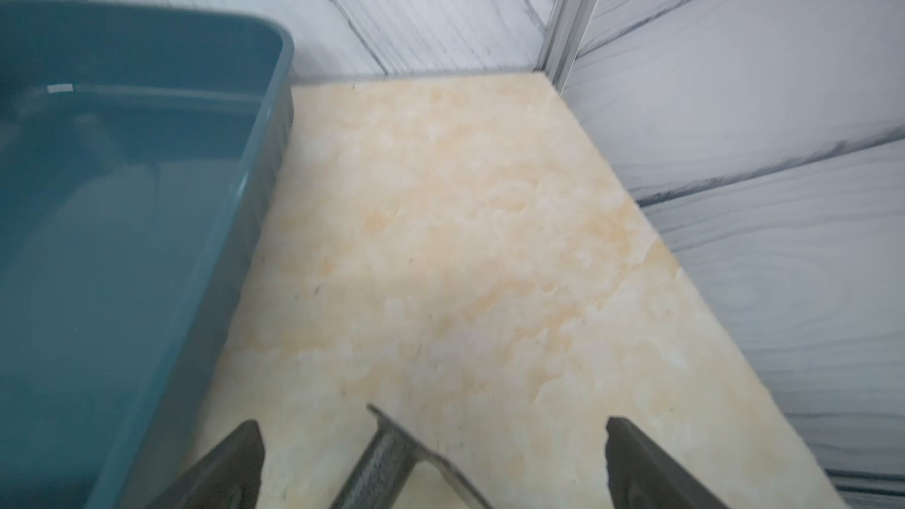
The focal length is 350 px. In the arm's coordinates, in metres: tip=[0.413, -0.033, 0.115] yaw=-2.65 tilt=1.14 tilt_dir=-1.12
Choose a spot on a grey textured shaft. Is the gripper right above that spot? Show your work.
Grey textured shaft: at (383, 457)
Going straight down, the gripper lands at: (422, 468)
Offset right in the picture ≈ -0.018 m
Offset up in the picture ≈ 0.000 m
Picture right, in the arm's axes = (cos(yaw), sin(yaw)) = (cos(-2.65), sin(-2.65)) = (-0.882, -0.472)
Picture up, in the arm's axes = (-sin(yaw), cos(yaw)) = (0.472, -0.882)
Move = offset right × picture right + offset up × picture up = -0.018 × (-0.882, -0.472) + 0.000 × (0.472, -0.882) = (0.016, 0.008) m
New position = tip + move = (0.413, -0.033) + (0.016, 0.008) = (0.429, -0.025) m
Length of the move = √(0.016² + 0.008²) = 0.018 m
Lined up (within 0.02 m)? 0.018 < 0.02, so yes
